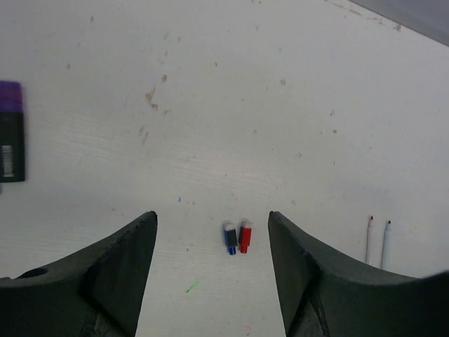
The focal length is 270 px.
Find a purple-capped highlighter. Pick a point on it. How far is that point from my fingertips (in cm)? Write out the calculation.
Where the fingertips would meet: pixel (213, 216), depth ≈ 14.8 cm
Purple-capped highlighter: pixel (10, 134), depth ≈ 27.7 cm
Forward = object depth - fingertip depth = 27.7 - 14.8 = 12.9 cm
Right of the fingertips ≈ -21.5 cm
Down from the fingertips ≈ -6.2 cm
Straight-line distance = √(forward² + right² + down²) = √(12.9² + (-21.5)² + (-6.2)²) = 25.8 cm
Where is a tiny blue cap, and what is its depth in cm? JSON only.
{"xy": [231, 238], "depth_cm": 34.8}
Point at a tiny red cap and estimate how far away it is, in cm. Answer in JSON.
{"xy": [245, 236], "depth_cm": 35.2}
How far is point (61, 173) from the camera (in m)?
0.303
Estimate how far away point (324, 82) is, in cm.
40.3
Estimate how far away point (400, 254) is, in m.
0.440
